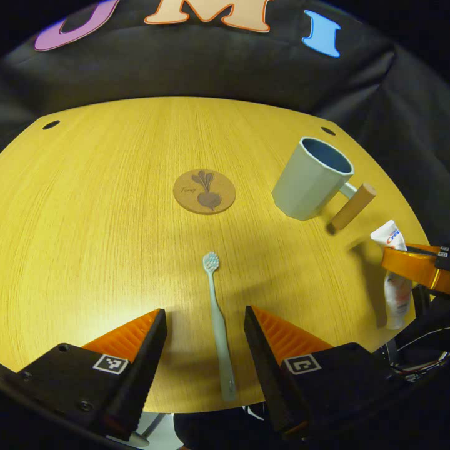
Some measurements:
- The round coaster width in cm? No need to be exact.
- Approx. 8 cm
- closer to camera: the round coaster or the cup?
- The cup
